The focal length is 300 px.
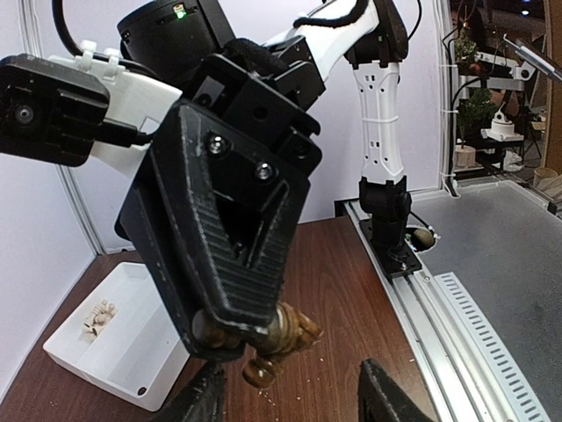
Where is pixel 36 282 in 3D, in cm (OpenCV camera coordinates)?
(-58.4, 14.5, 49.9)

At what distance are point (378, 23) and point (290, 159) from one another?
1.038ft

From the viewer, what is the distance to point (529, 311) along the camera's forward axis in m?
0.335

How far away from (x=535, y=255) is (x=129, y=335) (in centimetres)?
76.4

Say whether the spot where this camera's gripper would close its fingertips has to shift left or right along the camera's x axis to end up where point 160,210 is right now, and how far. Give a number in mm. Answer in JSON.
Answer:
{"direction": "left", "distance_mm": 48}

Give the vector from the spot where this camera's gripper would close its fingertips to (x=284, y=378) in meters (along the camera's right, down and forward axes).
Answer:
(-0.007, 0.152, 0.252)

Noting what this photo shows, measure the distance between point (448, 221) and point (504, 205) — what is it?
0.191 meters

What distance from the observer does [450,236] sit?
1.785ft

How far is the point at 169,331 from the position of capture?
43.8cm

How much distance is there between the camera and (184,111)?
3.73 inches

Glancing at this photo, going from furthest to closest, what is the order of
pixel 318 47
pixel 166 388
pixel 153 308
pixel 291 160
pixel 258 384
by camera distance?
pixel 153 308 > pixel 166 388 > pixel 318 47 > pixel 291 160 > pixel 258 384

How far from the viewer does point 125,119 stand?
116 millimetres

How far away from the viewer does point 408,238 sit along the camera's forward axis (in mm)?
567

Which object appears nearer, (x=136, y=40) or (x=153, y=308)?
(x=136, y=40)

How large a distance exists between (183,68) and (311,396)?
357mm

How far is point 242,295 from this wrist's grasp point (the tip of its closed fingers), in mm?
45

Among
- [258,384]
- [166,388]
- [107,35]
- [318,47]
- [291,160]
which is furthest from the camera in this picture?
[107,35]

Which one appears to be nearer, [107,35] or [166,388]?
[166,388]

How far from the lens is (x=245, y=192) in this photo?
112mm

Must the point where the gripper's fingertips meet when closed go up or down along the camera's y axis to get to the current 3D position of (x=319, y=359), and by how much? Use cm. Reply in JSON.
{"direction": "down", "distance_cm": 13.3}

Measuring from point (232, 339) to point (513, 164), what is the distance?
356.9 cm

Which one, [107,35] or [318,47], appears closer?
[318,47]

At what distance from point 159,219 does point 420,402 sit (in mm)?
342

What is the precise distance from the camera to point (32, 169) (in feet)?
1.776

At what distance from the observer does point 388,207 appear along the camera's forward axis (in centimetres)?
47.2

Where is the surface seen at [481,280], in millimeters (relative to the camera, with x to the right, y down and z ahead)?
(325, 102, 422)

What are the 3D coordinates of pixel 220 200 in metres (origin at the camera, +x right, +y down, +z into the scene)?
(-0.027, -0.008, 0.113)
